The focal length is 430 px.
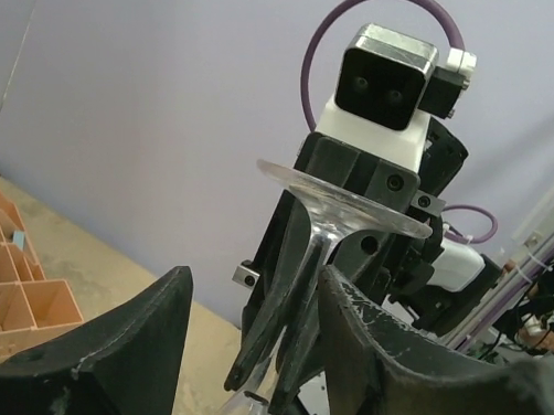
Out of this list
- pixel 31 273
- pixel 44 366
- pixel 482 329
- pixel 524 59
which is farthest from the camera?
pixel 482 329

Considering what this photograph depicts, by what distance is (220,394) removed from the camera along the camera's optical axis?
2.404ft

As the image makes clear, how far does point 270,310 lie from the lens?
0.167m

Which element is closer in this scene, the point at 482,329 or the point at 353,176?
the point at 353,176

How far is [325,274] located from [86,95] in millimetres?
841

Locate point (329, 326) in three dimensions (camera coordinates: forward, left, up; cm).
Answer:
(11.9, -1.4, -3.3)

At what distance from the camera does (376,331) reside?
89 mm

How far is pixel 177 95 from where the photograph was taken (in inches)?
31.93

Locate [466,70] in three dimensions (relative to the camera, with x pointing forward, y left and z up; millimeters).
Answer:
(205, -91, 66)

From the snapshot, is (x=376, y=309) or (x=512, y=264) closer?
(x=376, y=309)

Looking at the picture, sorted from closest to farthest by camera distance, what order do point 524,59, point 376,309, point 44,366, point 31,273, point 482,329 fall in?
point 44,366 < point 376,309 < point 31,273 < point 524,59 < point 482,329

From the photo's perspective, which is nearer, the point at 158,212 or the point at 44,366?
the point at 44,366

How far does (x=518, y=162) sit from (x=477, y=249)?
18.9 cm

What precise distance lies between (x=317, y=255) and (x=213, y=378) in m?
0.651

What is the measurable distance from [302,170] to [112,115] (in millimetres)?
732

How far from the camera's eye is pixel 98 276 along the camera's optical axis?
31.61 inches

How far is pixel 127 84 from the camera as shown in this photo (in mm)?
819

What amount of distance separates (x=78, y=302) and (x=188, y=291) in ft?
2.223

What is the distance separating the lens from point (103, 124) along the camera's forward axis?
0.852 m

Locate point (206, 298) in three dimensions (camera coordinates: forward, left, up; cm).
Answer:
(93.6, 15.2, -19.8)

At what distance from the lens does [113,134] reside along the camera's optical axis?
2.805 ft

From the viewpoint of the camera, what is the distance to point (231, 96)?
2.621 feet

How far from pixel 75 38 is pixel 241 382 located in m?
0.845
